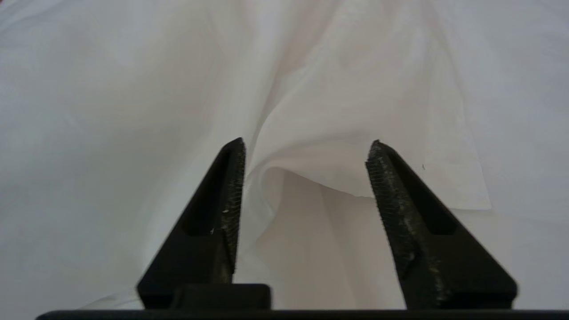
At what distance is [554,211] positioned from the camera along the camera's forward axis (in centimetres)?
19.6

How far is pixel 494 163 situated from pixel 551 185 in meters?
0.040

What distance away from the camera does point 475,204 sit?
195mm

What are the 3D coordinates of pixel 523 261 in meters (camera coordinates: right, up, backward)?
(0.159, -0.067, -0.187)

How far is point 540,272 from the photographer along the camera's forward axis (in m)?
0.185

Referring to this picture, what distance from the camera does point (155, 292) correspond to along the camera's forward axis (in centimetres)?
6.4

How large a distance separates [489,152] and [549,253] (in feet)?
0.248

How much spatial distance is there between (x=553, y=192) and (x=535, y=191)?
13 millimetres

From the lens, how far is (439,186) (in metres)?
0.195

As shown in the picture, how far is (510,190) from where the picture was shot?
199mm

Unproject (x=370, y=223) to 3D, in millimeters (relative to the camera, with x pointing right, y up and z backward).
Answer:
(54, -40, -181)

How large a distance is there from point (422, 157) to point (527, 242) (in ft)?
0.292

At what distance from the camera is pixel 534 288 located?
7.17 inches

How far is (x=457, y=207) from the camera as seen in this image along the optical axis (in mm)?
193

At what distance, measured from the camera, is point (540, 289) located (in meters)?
0.182

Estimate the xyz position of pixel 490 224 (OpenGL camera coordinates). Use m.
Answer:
(0.139, -0.043, -0.191)
